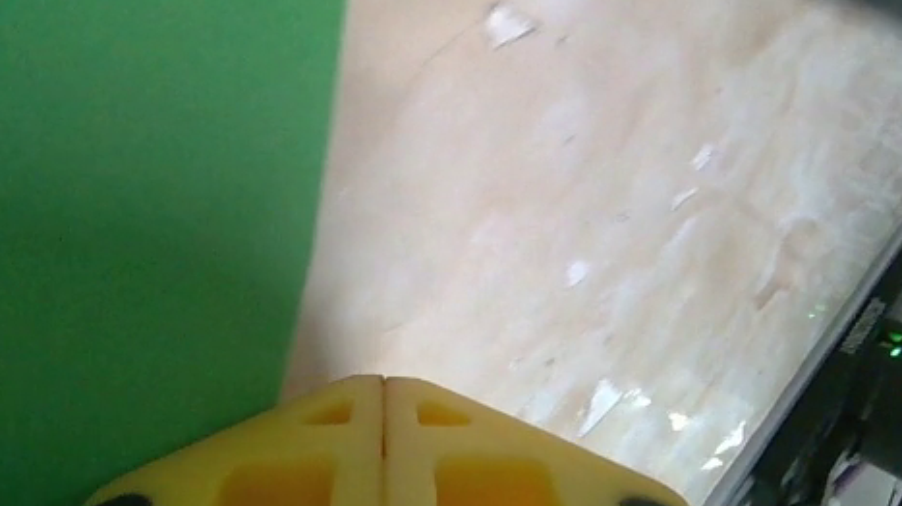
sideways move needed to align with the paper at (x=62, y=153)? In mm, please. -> 27 to the left
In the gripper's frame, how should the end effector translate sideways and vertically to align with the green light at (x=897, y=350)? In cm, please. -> 22.9 to the right, 15.9 down
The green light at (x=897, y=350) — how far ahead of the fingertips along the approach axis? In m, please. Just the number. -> 0.191
